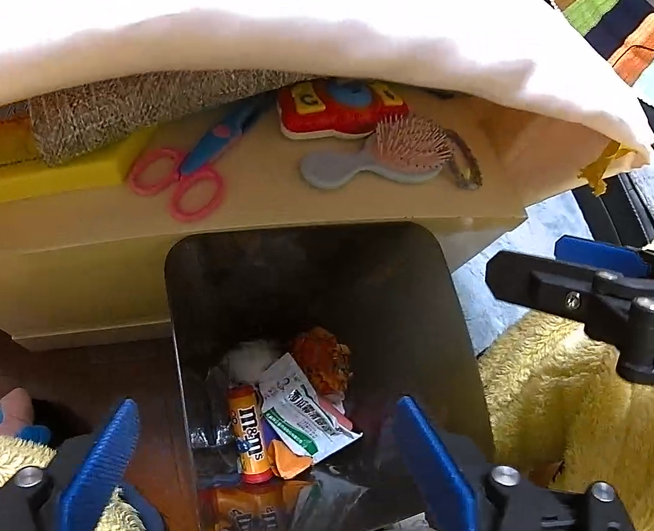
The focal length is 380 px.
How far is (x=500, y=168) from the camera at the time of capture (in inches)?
13.56

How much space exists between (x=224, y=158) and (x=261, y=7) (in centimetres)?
16.2

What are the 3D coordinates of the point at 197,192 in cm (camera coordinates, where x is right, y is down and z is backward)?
(-8.2, -4.8, -23.0)

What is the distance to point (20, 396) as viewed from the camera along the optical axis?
0.876 ft

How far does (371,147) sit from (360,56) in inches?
6.74

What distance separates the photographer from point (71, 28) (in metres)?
0.073

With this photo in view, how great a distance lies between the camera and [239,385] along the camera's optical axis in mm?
365

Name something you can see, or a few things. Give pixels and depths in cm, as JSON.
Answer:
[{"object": "bin", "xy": [455, 333], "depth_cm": 25.6}]

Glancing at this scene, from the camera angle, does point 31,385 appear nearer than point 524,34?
No

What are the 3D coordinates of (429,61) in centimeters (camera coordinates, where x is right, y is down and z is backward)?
(4.0, -7.5, -12.3)

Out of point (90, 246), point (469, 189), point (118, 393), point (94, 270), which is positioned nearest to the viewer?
point (90, 246)

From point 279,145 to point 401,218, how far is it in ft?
0.336

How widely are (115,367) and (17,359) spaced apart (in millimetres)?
131

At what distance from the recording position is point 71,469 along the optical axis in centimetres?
6.3

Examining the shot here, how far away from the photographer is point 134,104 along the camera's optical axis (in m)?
0.177

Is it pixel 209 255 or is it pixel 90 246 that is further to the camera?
pixel 209 255

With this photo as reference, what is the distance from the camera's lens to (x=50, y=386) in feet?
1.093

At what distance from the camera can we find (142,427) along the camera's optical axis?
0.361m
